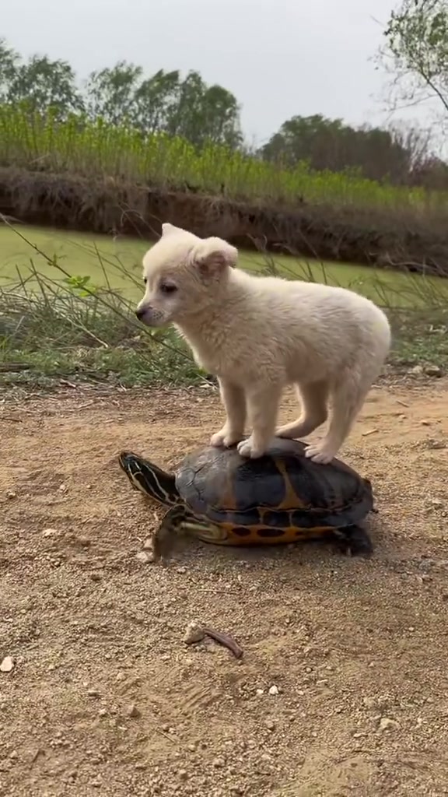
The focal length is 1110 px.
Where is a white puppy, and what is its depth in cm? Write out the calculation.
Location: (265, 338)
Edge pixels: (146, 255), (361, 405)
Apparent size = sqrt((361 - 146)^2 + (405 - 255)^2) = 262 px
Real size: about 34.8 cm
Distance = focal length * real size / apparent size = 1110 * 34.8 / 262 = 147.4 cm
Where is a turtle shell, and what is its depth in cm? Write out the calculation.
Location: (274, 489)
Edge pixels: (176, 480), (372, 498)
Apparent size = sqrt((372 - 176)^2 + (498 - 480)^2) = 197 px
Real size: about 27.2 cm
Distance = focal length * real size / apparent size = 1110 * 27.2 / 197 = 153.3 cm
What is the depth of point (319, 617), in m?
1.409
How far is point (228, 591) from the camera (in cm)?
145.3
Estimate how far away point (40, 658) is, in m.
1.319
